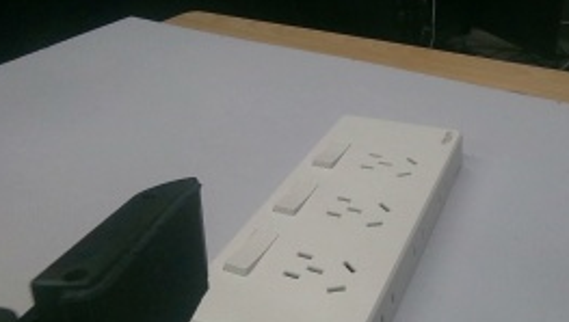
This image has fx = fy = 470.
<question>Point to a power strip. Answer "can't see it" if you can't see it.</question>
<answer>342,236</answer>
<question>Can you tell if the spot at pixel 442,83 is more than 30 cm away from the camera?</question>
<answer>Yes</answer>
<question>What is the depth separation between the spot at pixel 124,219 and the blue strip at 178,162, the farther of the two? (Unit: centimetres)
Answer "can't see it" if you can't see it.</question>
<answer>can't see it</answer>
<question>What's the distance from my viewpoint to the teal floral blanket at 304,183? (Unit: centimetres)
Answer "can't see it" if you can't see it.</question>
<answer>can't see it</answer>
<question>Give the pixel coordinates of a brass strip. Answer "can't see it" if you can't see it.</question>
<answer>can't see it</answer>
